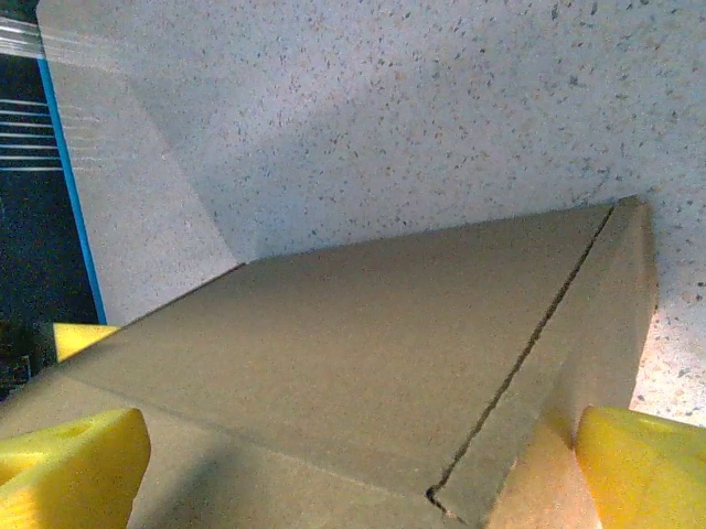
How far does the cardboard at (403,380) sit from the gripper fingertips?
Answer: 18 mm
